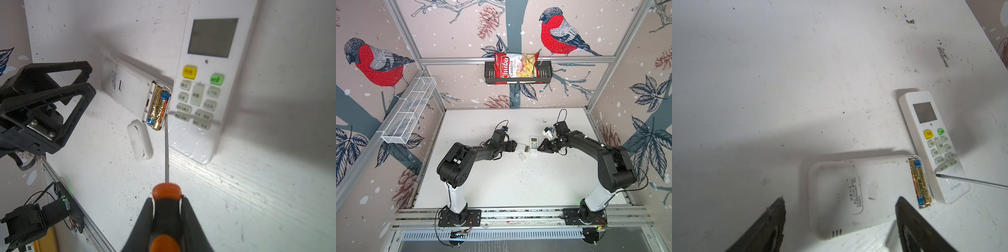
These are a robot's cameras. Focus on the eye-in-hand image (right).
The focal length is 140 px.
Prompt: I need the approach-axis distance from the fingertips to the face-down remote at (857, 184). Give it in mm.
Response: ~27 mm.

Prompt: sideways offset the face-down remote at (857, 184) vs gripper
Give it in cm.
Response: 1.6 cm to the right.

